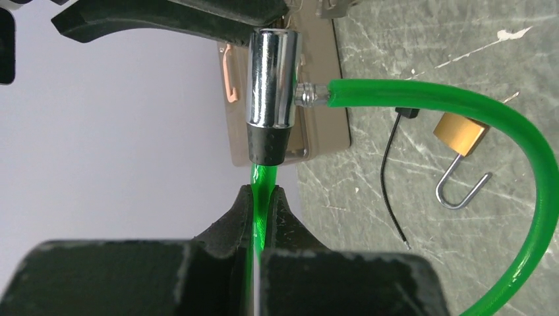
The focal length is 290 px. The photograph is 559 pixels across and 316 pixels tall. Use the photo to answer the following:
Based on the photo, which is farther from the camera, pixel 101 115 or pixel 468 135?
pixel 101 115

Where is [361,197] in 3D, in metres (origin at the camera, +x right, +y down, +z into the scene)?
(0.171, 0.079, 0.589)

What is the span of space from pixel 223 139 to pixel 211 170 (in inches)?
3.62

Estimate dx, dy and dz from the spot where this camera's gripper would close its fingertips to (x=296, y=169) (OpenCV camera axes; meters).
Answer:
(0.058, 0.011, 0.694)

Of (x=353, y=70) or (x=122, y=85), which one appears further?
(x=122, y=85)

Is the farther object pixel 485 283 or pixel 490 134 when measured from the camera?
pixel 485 283

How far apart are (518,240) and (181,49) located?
2.576ft

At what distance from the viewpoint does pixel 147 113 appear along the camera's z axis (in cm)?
70.6

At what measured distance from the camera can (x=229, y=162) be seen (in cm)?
77.9

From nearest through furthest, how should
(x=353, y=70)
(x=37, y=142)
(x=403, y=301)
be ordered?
1. (x=403, y=301)
2. (x=353, y=70)
3. (x=37, y=142)

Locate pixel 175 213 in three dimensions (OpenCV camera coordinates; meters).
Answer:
(-0.260, 0.136, 0.716)

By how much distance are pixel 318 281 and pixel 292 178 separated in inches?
32.19

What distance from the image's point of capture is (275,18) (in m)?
0.110

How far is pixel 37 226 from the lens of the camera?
0.609 metres

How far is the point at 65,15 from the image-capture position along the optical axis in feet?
0.497

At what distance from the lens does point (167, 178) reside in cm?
71.4

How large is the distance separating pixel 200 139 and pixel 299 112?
0.322m

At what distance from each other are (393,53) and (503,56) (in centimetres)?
17.1

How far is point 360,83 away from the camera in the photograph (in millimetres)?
127

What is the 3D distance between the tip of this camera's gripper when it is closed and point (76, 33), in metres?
0.139

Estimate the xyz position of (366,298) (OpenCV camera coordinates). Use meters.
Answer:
(0.009, 0.015, 0.031)

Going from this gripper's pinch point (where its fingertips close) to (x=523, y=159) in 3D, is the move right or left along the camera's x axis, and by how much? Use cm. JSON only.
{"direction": "right", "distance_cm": 28.5}

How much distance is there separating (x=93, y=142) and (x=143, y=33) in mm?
298

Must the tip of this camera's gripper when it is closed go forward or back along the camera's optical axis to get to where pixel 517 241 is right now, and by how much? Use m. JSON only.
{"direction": "forward", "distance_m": 0.186}

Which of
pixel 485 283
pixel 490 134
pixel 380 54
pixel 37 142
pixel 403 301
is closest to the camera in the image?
pixel 403 301

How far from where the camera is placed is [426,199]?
0.445m

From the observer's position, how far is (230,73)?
2.013ft
